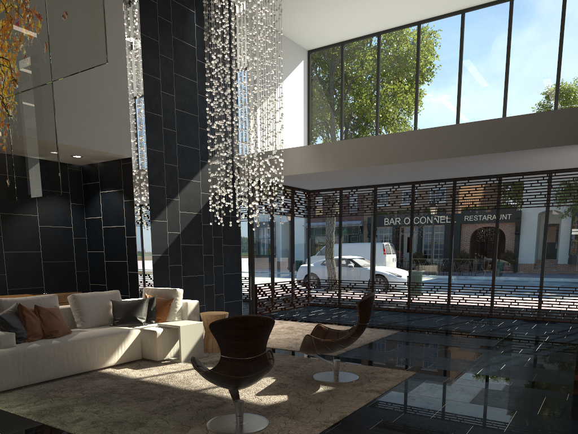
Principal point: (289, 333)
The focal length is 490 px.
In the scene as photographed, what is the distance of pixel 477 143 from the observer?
7481 millimetres

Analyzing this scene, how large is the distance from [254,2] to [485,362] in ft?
21.5

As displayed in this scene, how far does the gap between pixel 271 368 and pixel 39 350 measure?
2.72 metres

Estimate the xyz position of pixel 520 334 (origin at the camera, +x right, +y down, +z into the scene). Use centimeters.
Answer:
(378, 0, 796)

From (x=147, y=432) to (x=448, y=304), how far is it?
8135mm

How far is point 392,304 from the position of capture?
11.1m

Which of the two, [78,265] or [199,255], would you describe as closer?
[78,265]

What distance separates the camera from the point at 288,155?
30.7 ft

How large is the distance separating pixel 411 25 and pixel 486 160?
409 centimetres

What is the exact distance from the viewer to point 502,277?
382 inches

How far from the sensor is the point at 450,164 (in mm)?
8278

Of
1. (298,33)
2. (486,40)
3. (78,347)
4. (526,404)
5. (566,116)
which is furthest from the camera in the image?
(298,33)

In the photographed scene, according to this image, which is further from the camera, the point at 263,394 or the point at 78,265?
the point at 78,265

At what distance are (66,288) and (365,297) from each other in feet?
17.9

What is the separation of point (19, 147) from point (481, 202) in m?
8.93

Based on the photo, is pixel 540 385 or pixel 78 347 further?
pixel 78 347

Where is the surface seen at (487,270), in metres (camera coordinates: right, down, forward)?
(4.01, -1.28, 9.85)

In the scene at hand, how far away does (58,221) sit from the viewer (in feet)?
26.1

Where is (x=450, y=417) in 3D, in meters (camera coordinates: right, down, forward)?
(1.32, 0.69, 4.00)

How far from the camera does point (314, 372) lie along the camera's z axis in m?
5.47

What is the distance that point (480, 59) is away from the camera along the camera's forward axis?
9371 millimetres

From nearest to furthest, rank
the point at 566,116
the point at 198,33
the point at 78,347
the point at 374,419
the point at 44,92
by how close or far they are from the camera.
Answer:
the point at 44,92 < the point at 374,419 < the point at 78,347 < the point at 566,116 < the point at 198,33

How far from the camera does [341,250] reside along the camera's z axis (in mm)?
11570
